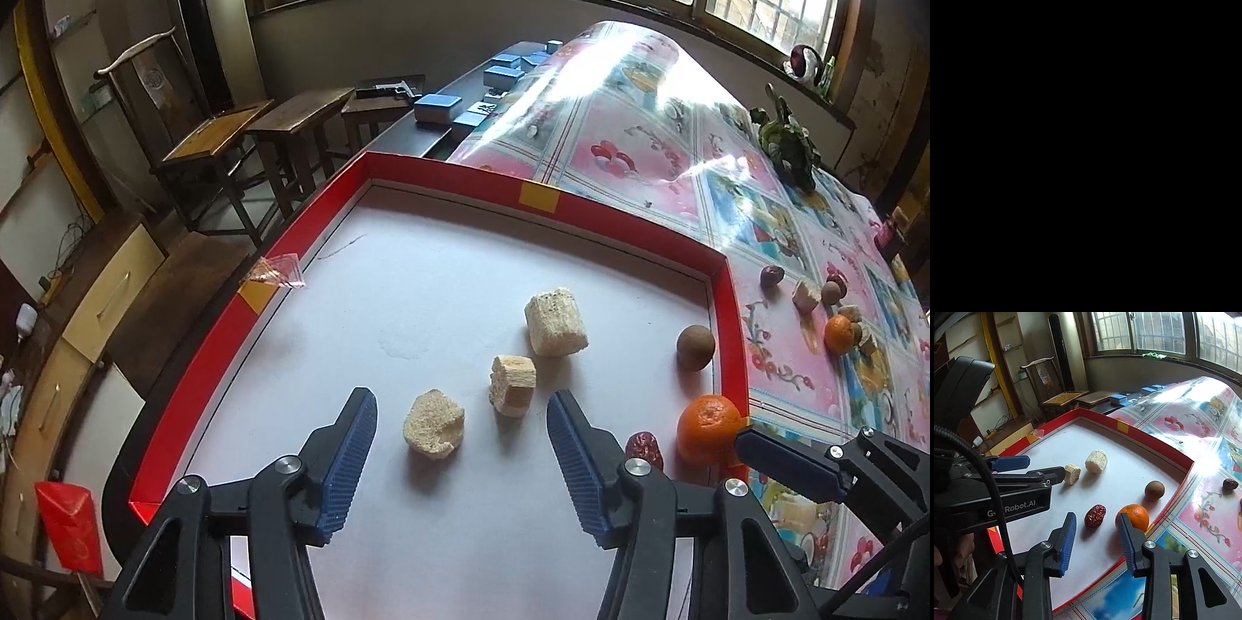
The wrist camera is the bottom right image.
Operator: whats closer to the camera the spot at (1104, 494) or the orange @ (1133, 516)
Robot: Should be the orange @ (1133, 516).
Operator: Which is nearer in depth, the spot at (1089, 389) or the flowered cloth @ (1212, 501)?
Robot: The flowered cloth @ (1212, 501) is nearer.
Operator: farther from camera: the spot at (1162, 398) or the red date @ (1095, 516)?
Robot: It would be the spot at (1162, 398).
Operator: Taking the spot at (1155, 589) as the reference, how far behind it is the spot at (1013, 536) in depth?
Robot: About 12.0 centimeters.
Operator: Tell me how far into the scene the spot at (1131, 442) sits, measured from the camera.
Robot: Close to 24.7 centimeters.
